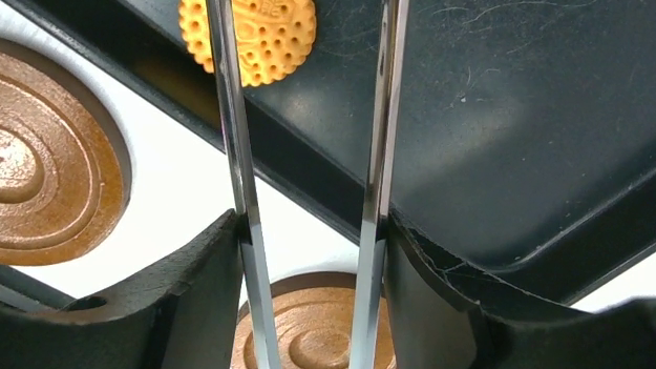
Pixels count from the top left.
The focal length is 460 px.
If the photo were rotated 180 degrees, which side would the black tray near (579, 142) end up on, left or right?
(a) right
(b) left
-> b
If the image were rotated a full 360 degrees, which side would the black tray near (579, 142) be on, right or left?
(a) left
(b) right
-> b
